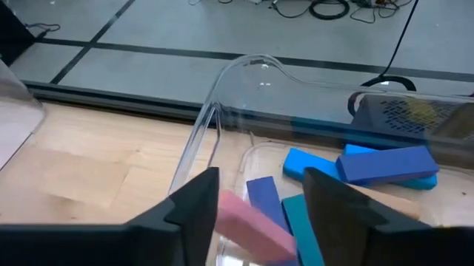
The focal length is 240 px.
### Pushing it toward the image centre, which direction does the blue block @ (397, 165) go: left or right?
left

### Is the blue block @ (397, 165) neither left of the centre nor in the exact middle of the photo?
yes

